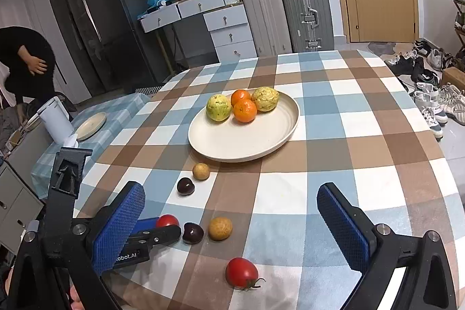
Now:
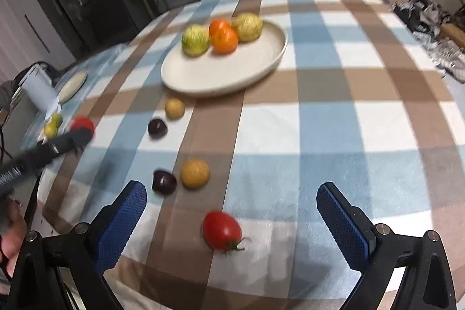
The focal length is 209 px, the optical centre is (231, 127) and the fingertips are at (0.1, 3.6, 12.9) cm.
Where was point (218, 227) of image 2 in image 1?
[239, 269]
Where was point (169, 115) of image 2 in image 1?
[195, 176]
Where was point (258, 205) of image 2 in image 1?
[271, 254]
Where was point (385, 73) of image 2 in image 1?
[383, 140]
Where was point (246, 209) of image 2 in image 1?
[261, 257]
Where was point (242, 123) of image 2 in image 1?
[260, 188]
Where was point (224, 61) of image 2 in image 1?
[244, 129]
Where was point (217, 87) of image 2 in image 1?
[239, 157]
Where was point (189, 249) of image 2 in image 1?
[212, 288]
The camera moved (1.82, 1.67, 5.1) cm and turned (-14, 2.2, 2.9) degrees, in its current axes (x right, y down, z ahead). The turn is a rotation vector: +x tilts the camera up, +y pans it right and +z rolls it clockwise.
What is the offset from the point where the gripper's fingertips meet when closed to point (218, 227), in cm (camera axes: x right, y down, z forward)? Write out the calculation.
In image 1: (239, 269)
Lens distortion: too large to triangulate
Depth by eye ≈ 15.2 cm
Right of the camera ≈ -1.0 cm
Down from the camera ≈ 8.0 cm
Offset = (right, down, depth) − fingertips = (-1.0, 8.0, 15.2) − (0.1, 3.6, 12.9) = (-1.1, 4.4, 2.3) cm
Is that point where the fingertips would close? no
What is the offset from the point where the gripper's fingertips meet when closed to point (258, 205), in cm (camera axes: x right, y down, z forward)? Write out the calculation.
In image 1: (271, 254)
Lens distortion: too large to triangulate
Depth by eye ≈ 18.0 cm
Right of the camera ≈ 2.5 cm
Down from the camera ≈ 7.1 cm
Offset = (right, down, depth) − fingertips = (2.5, 7.1, 18.0) − (0.1, 3.6, 12.9) = (2.4, 3.5, 5.1) cm
Is that point where the fingertips would close? no
